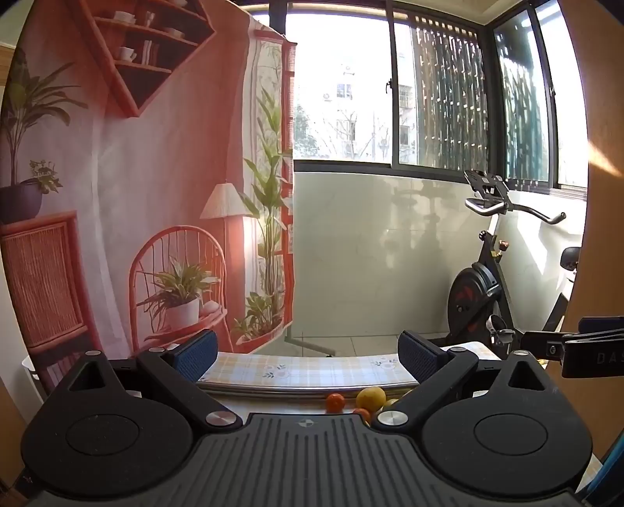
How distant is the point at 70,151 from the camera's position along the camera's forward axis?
0.477 metres

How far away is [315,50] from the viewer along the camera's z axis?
1432 millimetres

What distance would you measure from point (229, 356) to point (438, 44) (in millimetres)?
2201

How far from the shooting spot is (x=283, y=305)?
143.9 centimetres

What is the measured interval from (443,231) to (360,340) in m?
0.839

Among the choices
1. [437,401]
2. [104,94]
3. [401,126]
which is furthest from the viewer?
[401,126]

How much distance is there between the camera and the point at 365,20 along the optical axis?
1373mm

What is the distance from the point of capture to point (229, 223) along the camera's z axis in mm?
1038

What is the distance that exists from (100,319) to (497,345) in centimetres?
128.5

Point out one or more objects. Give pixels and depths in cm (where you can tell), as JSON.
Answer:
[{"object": "backdrop", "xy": [156, 176], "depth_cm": 72.8}, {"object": "window", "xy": [343, 98]}, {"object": "wall", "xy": [371, 254], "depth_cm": 164.2}]

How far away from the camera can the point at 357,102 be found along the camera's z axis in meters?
1.525

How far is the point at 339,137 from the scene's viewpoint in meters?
1.586

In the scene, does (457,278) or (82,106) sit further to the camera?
(457,278)

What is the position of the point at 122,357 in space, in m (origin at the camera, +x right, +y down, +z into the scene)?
(-0.526, 0.267, 0.685)

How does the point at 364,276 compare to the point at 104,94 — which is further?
the point at 364,276

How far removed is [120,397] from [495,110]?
221.2 cm

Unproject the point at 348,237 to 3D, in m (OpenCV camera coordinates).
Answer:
(0.232, -0.148, 1.612)

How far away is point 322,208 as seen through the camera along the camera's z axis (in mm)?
1564
